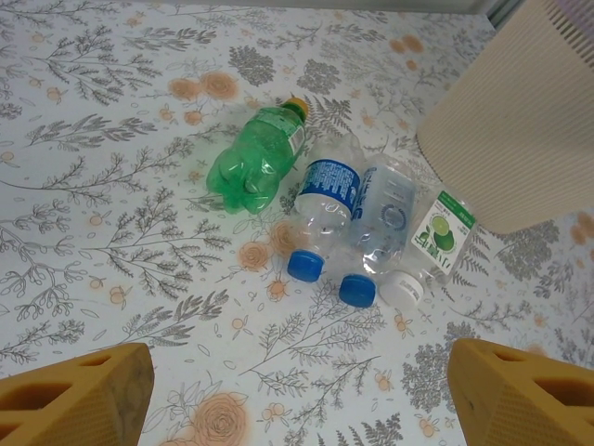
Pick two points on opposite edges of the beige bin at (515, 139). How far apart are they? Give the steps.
True size ≈ 24.7 cm
Edges: (505, 25), (505, 233)
Apparent size = 233 − 25 = 208 px
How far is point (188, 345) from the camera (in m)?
0.296
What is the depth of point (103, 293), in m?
0.289
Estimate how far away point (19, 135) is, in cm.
31.4
